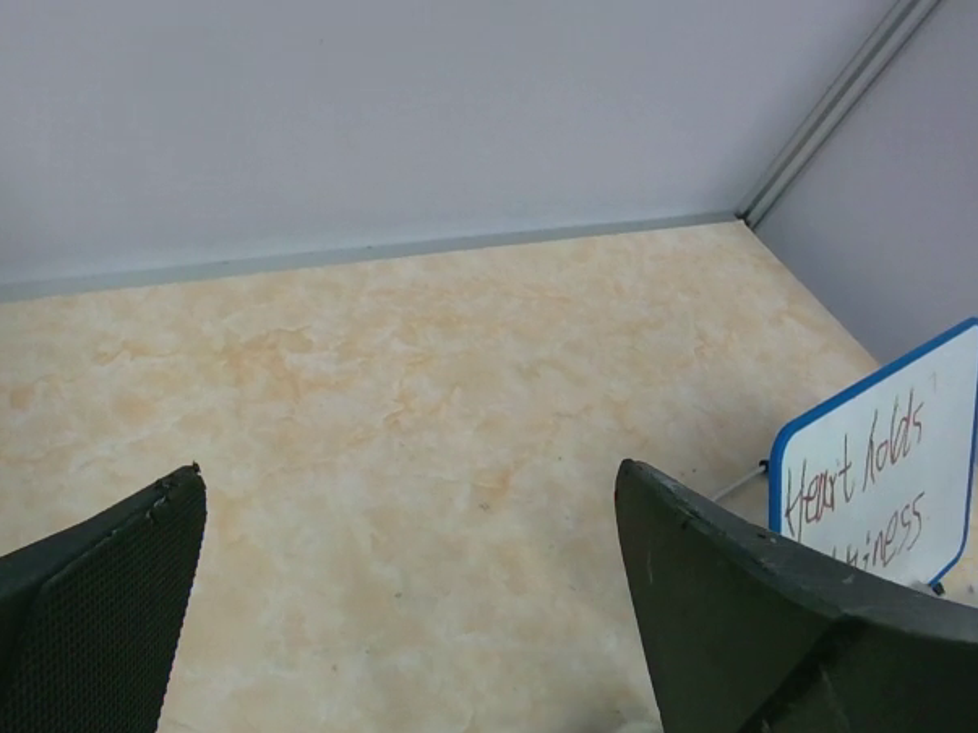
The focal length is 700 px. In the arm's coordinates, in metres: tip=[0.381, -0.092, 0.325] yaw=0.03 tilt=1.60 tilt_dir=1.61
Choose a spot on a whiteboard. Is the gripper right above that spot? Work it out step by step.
Whiteboard: pixel (870, 469)
Spot straight below the gripper: below the image
Error right in the image ~ 0.355 m
Error up in the image ~ 0.180 m
Image right, in the arm's axes = (cos(yaw), sin(yaw)) = (cos(0.03), sin(0.03)) = (1.000, 0.030)
Image up, in the arm's axes = (-sin(yaw), cos(yaw)) = (-0.030, 1.000)
Move = error right * image right + error up * image up = 0.355 * (1.000, 0.030) + 0.180 * (-0.030, 1.000) = (0.350, 0.191) m
Target = tip + move = (0.381, -0.092) + (0.350, 0.191) = (0.731, 0.099) m
Distance to move = sqrt(0.350**2 + 0.191**2) = 0.399 m
Lined up (within 0.02 m)? 0.399 >= 0.02, so no
